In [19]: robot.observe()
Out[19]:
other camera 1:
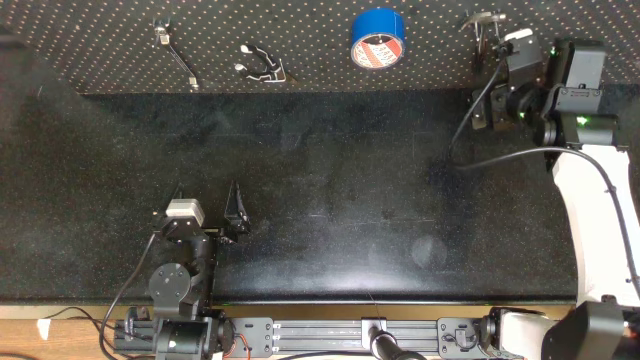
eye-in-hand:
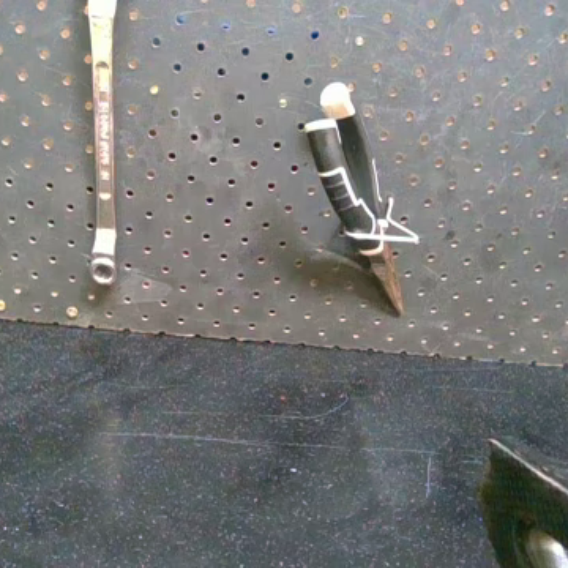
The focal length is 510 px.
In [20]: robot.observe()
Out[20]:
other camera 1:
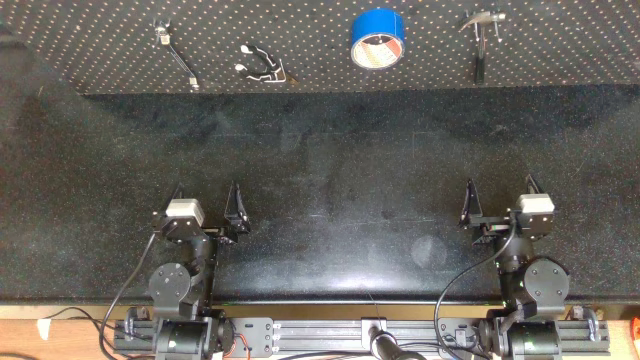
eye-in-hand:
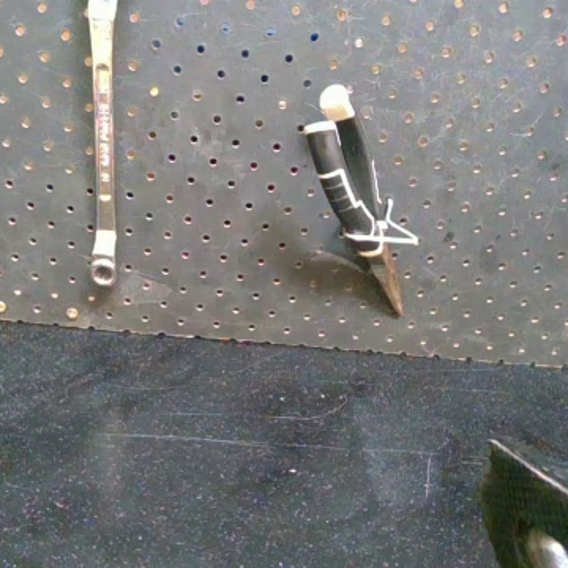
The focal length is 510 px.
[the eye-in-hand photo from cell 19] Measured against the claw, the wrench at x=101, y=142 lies left.
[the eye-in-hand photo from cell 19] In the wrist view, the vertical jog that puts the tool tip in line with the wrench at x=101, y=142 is 1.3 cm up.
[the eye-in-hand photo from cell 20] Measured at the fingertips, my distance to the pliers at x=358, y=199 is 22.7 cm.
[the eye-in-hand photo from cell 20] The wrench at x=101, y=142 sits 25.6 cm from the gripper's fingertips.
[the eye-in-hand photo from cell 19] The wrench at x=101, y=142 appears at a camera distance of 30.9 cm.
